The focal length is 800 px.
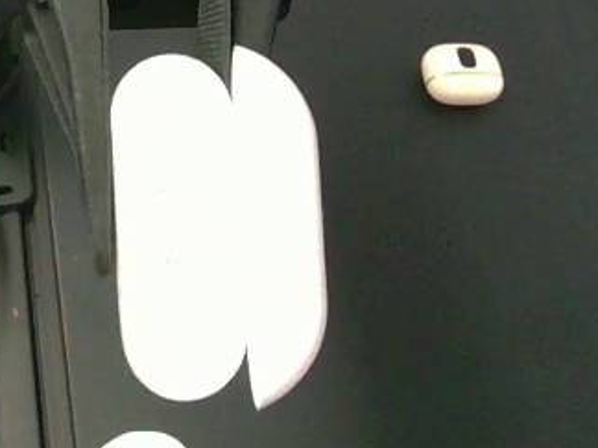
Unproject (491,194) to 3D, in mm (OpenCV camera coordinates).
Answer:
(123, -21, 552)

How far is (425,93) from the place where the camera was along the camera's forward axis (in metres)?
0.577

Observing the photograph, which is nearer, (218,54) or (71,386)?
(218,54)

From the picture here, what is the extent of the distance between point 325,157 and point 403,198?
0.056 m

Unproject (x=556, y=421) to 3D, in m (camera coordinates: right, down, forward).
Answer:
(0.143, 0.111, 0.496)

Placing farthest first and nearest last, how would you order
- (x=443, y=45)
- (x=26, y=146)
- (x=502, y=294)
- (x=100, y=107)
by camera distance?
1. (x=443, y=45)
2. (x=502, y=294)
3. (x=26, y=146)
4. (x=100, y=107)

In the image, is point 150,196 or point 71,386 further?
point 71,386

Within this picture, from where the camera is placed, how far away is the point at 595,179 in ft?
1.888

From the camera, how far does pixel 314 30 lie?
58.2cm

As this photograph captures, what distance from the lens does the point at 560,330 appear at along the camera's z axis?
0.521 m

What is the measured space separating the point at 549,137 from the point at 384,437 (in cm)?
24.5

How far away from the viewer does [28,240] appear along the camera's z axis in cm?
46.8

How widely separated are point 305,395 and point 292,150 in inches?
13.19

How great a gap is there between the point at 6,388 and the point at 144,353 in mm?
302

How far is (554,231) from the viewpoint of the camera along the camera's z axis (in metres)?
0.550

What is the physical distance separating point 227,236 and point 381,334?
0.349m

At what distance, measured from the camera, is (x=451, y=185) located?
0.549 metres

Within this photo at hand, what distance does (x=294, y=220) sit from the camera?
0.500 ft

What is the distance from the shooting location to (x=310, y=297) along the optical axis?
0.153m

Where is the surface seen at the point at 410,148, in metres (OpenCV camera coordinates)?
(0.072, -0.052, 0.555)

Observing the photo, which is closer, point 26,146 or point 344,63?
point 26,146

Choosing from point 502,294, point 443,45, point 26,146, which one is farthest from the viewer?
point 443,45
